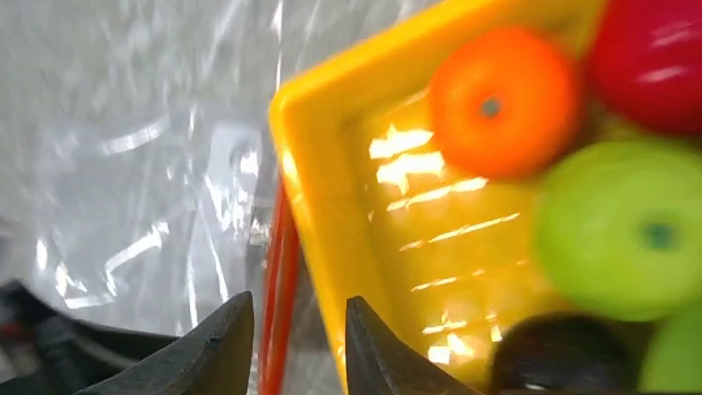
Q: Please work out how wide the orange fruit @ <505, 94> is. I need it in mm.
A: 67 mm.
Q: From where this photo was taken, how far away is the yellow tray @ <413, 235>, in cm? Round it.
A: 31 cm.
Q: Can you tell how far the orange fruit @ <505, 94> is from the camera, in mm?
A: 229 mm.
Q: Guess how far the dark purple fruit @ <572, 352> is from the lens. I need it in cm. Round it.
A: 23 cm.
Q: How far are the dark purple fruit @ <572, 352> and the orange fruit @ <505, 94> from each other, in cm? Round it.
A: 12 cm.
